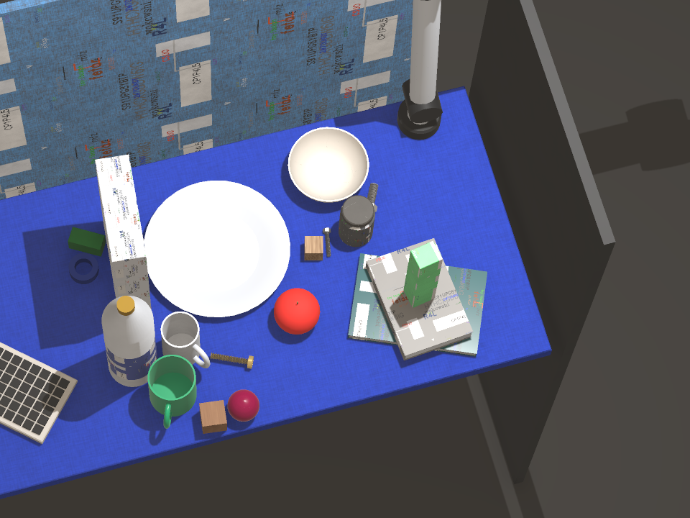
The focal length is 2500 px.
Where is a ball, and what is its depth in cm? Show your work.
Location: (243, 405)
Opposite edges: (232, 394), (254, 416)
Apparent span = √((254 - 232)² + (416 - 394)²) = 31 px
Physical span ≈ 5.3 cm
Distance from the camera = focal length · physical span / apparent span = 2500 · 5.3 / 31 = 427.4 cm
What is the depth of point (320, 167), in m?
4.61
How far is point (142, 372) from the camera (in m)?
4.39
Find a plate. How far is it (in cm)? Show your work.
Location: (216, 248)
Opposite edges: (208, 181), (226, 316)
Apparent span = √((226 - 208)² + (316 - 181)²) = 136 px
Physical span ≈ 26.1 cm
Distance from the camera = focal length · physical span / apparent span = 2500 · 26.1 / 136 = 479.8 cm
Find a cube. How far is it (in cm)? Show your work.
Location: (213, 416)
Opposite edges: (211, 401), (215, 432)
Apparent span = √((215 - 211)² + (432 - 401)²) = 31 px
Physical span ≈ 5.5 cm
Distance from the camera = focal length · physical span / apparent span = 2500 · 5.5 / 31 = 443.5 cm
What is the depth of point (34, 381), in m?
4.43
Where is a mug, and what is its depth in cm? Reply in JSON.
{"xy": [182, 338], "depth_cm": 448.1}
